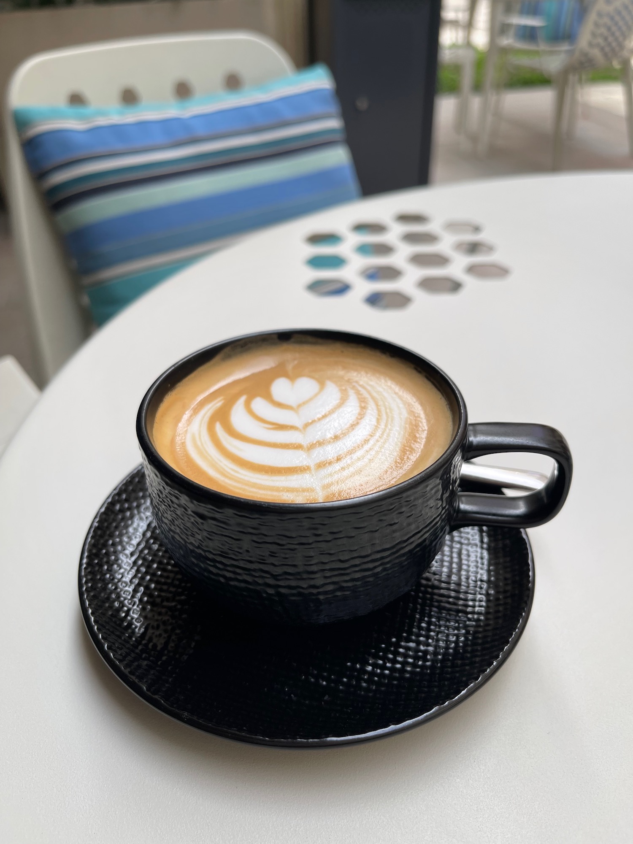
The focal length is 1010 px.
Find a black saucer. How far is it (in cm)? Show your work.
Position in the image: (298, 660)
Edge pixels: (86, 623), (511, 650)
Apparent size = √((511 - 86)² + (650 - 623)²) = 426 px
Real size ≈ 13.3 cm
Depth = focal length · real size / apparent size = 1010 · 13.3 / 426 = 31.5 cm
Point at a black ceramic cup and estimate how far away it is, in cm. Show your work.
Position in the image: (336, 531)
Edge pixels: (163, 538), (569, 481)
Apparent size = √((569 - 163)² + (538 - 481)²) = 410 px
Real size ≈ 12.4 cm
Depth = focal length · real size / apparent size = 1010 · 12.4 / 410 = 30.5 cm
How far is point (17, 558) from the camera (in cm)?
36.1
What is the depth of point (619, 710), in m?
0.308
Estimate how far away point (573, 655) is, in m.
0.324
